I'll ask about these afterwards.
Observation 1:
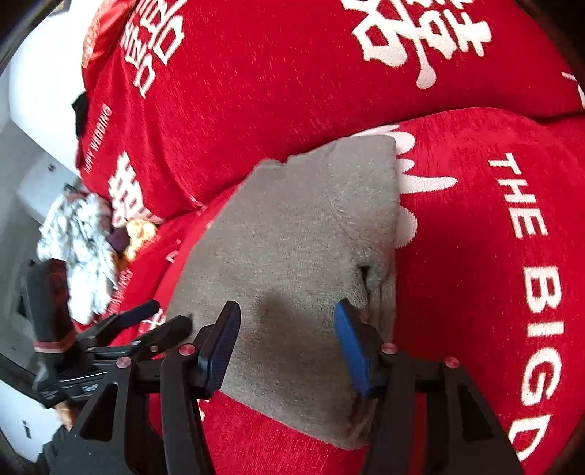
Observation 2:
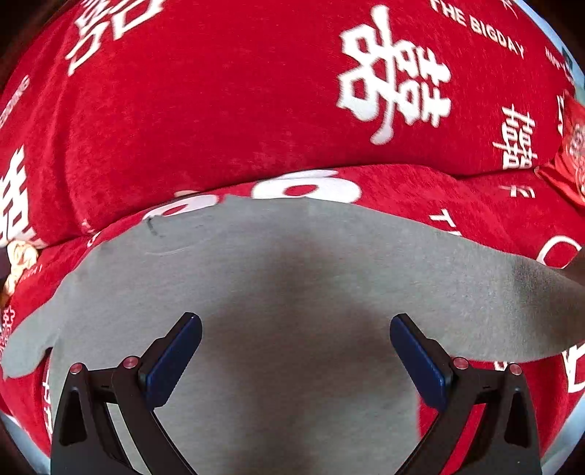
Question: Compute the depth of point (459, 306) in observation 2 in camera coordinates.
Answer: 15.6cm

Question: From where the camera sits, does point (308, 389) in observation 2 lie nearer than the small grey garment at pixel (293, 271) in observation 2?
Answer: yes

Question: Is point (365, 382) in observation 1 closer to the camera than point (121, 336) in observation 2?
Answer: yes

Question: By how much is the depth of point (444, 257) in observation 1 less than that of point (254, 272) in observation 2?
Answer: 7.8cm

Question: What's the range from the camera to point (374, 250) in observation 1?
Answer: 12.5cm

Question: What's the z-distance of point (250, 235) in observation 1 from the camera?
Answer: 19.0cm

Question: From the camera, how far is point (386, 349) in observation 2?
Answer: 14.3cm

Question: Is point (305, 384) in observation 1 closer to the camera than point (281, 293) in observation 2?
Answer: yes

